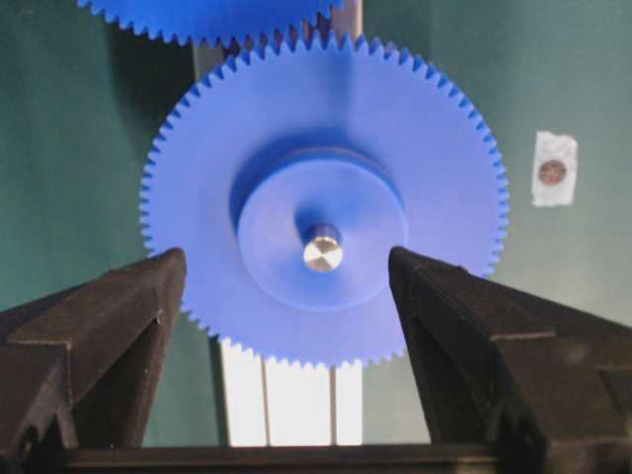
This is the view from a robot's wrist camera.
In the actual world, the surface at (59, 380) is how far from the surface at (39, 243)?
about 20.6 cm
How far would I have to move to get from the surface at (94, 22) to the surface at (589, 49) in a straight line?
about 19.6 cm
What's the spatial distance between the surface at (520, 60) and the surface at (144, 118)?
about 15.5 cm
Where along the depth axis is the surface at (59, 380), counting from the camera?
about 9.6 cm
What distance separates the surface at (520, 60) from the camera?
about 24.9 cm
